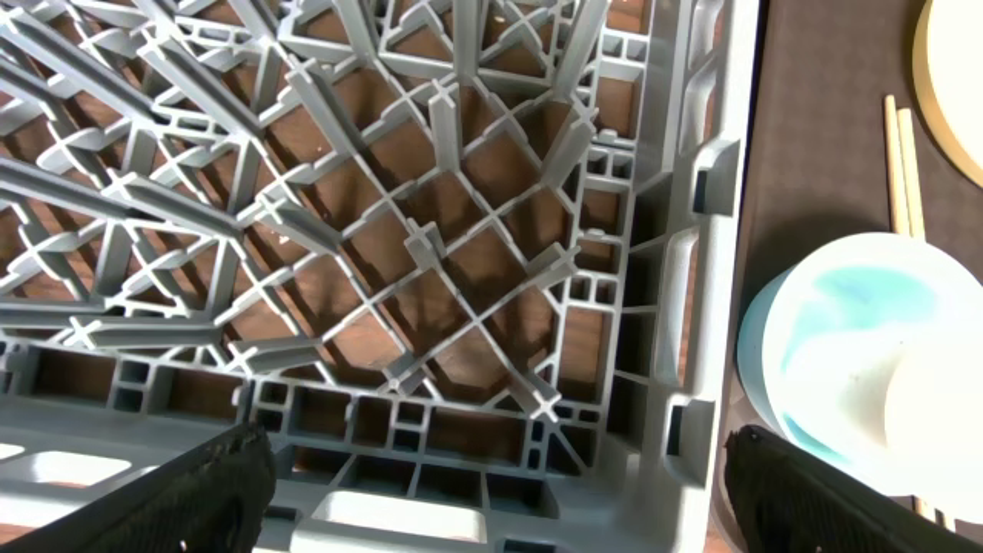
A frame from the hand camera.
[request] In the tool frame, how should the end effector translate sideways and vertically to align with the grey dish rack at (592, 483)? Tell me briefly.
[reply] Shift 48 millimetres to the right and 123 millimetres down.
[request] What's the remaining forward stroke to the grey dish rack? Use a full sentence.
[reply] Along where the gripper points, the separation between its tips and the grey dish rack is 102 millimetres.
